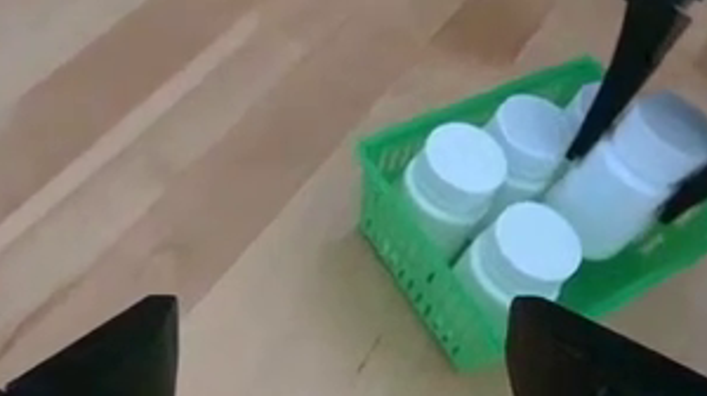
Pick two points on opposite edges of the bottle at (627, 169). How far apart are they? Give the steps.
Actual span ≈ 3.3 cm
Edges: (600, 142), (660, 202)
Span in the image = √((660 - 600)² + (202 - 142)²) = 85 px
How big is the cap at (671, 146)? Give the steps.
Actual span ≈ 3.3 cm
Edges: (632, 107), (693, 169)
Span in the image = √((693 - 632)² + (169 - 107)²) = 87 px
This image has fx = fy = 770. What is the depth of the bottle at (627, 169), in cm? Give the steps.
Distance = focal length · actual span / span in the image = 770 · 3.3 / 85 = 29.9 cm
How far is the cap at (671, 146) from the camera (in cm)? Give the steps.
Distance = focal length · actual span / span in the image = 770 · 3.3 / 87 = 29.2 cm
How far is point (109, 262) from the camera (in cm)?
35.1
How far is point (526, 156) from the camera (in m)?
0.33
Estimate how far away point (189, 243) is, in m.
0.36
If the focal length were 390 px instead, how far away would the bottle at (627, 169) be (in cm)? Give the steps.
Distance = focal length · actual span / span in the image = 390 · 3.3 / 85 = 15.1 cm
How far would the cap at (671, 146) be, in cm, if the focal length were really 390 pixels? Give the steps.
Distance = focal length · actual span / span in the image = 390 · 3.3 / 87 = 14.8 cm
